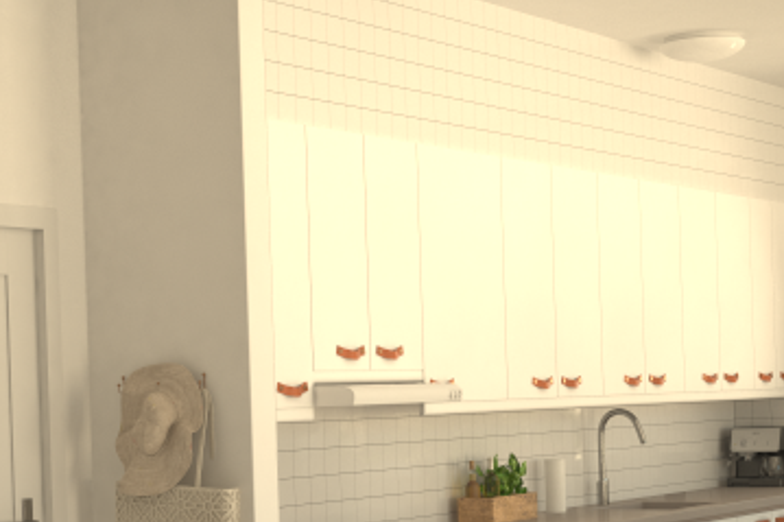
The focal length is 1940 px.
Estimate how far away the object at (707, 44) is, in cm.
811.5
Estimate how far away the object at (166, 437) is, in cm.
566.0
